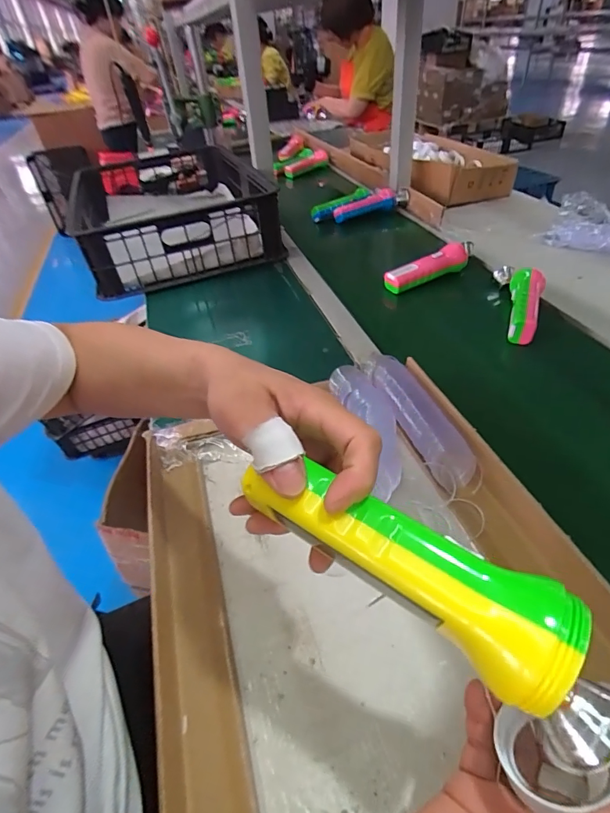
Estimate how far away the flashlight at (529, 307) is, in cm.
67.3
